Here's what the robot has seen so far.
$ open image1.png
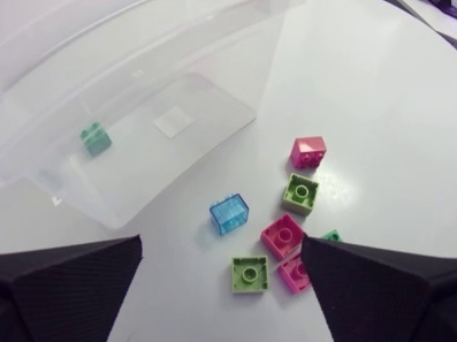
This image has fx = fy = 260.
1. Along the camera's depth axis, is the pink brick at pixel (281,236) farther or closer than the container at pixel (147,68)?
farther
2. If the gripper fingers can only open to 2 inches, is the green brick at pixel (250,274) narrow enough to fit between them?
yes
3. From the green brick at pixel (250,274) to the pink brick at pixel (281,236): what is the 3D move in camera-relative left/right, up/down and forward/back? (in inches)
1.2 to the right, 1.2 up, 0.6 forward
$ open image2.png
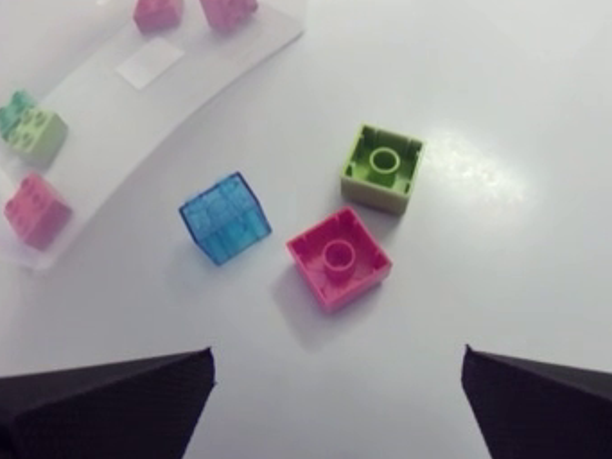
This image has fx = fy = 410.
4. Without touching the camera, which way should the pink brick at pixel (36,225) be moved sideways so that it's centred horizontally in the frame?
right
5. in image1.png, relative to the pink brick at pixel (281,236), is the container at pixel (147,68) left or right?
left
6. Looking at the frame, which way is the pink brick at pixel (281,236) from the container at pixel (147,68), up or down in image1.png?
down
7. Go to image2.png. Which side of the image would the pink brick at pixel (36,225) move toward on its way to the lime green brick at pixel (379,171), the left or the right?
right
